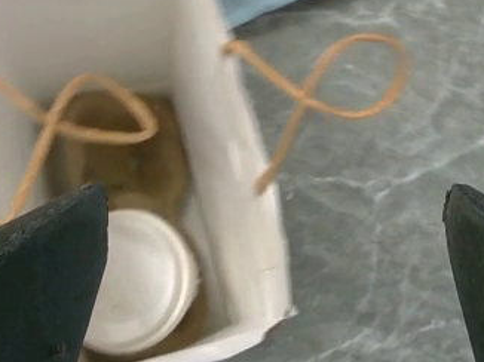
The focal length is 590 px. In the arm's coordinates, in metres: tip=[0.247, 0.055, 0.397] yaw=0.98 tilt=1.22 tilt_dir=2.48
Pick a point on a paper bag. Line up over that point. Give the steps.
Paper bag: pixel (123, 9)
Where the gripper would land: (207, 288)
Offset right in the image ≈ -0.070 m
Offset up in the image ≈ 0.158 m
Image right, in the arm's axes = (cos(yaw), sin(yaw)) = (cos(0.98), sin(0.98)) = (0.557, 0.830)
Image up, in the arm's axes = (-sin(yaw), cos(yaw)) = (-0.830, 0.557)
Move = offset right * image right + offset up * image up = -0.070 * (0.557, 0.830) + 0.158 * (-0.830, 0.557) = (-0.170, 0.030) m
Target = tip + move = (0.247, 0.055) + (-0.170, 0.030) = (0.077, 0.085) m
Length of the move = sqrt((-0.170)^2 + 0.030^2) = 0.173 m
Lined up already (within 0.02 m)? 0.173 >= 0.02, so no
